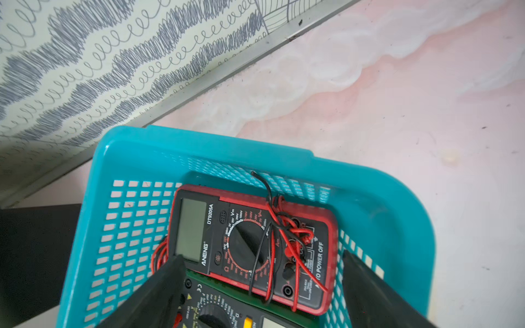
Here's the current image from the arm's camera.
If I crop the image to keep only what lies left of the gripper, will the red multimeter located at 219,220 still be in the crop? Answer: yes
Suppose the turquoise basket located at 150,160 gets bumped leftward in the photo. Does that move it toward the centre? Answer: no
